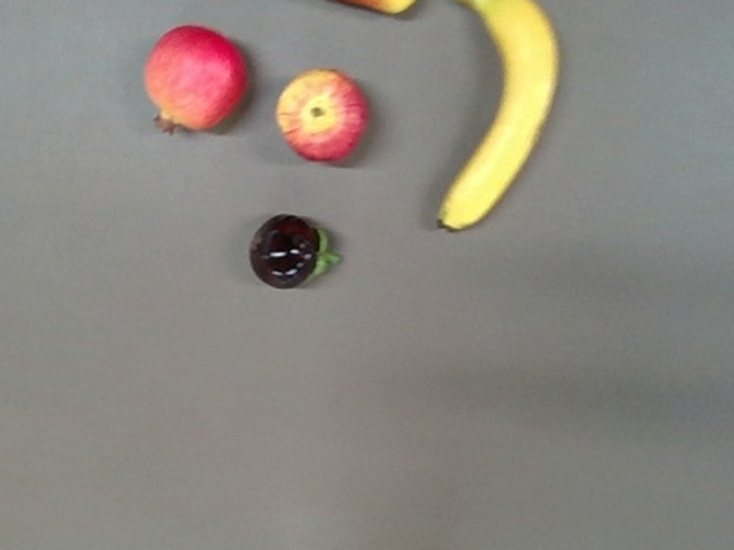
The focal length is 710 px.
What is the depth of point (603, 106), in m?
0.562
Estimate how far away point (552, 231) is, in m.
0.590
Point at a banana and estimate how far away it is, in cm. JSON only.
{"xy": [521, 30], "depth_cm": 52.7}
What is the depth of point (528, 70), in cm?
53.1
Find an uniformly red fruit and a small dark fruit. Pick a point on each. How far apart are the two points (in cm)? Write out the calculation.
Uniformly red fruit: pixel (196, 72), depth ≈ 53.5 cm
Small dark fruit: pixel (289, 245), depth ≈ 57.9 cm
Offset across the image ≈ 14.5 cm
Depth offset = 57.9 − 53.5 = 4.4 cm
Distance = √(offset across the image² + depth offset²) = √(14.5² + 4.4²) = 15.2 cm
